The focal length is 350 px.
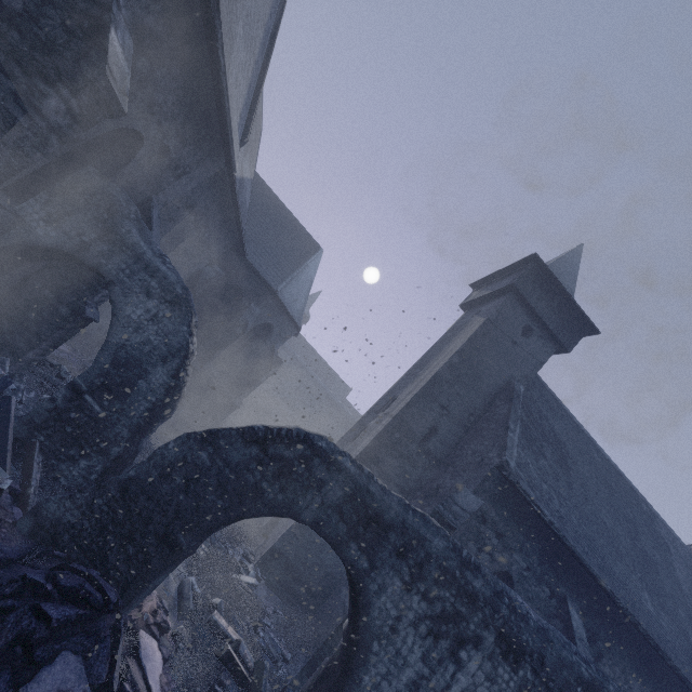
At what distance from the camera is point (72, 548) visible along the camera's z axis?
4746mm

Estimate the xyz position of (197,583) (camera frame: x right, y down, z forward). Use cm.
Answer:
(-308, 492, 717)

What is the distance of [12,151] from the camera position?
425 centimetres

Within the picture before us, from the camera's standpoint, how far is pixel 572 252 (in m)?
17.1

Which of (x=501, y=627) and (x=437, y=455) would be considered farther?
(x=437, y=455)

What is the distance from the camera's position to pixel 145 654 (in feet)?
16.1

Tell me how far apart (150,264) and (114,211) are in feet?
4.33

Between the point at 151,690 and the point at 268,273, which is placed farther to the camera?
the point at 268,273

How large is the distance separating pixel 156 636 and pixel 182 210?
400 inches

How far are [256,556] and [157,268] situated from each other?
29.9 ft

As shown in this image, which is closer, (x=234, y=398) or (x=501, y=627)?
(x=501, y=627)

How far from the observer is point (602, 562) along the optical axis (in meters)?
10.9

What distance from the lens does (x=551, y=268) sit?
1588cm

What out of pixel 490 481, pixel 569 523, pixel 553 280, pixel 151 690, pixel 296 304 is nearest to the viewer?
pixel 151 690

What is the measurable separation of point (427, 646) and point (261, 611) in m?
4.52

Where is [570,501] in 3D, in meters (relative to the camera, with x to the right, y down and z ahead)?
(7.57, 5.24, 11.68)

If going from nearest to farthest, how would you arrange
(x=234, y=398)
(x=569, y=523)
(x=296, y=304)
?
(x=569, y=523) → (x=234, y=398) → (x=296, y=304)

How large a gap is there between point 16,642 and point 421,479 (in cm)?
1073

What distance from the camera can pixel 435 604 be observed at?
17.6 ft

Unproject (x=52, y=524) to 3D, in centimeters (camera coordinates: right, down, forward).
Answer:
(-404, 246, 476)

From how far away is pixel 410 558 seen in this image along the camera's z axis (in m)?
5.45

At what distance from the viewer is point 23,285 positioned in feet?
24.8

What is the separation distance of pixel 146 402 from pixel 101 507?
1.83 m
